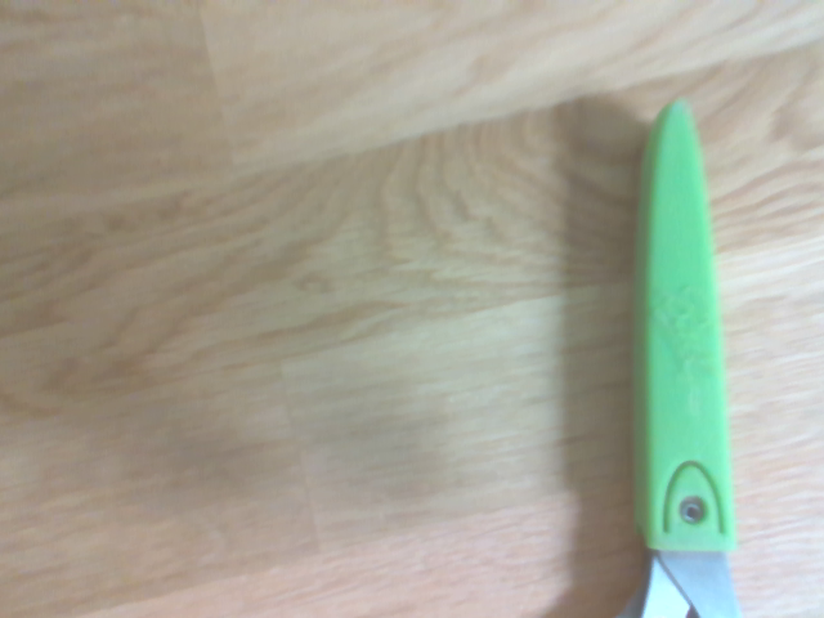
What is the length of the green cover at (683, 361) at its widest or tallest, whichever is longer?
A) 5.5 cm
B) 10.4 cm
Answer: B
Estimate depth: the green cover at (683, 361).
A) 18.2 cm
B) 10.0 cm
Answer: A
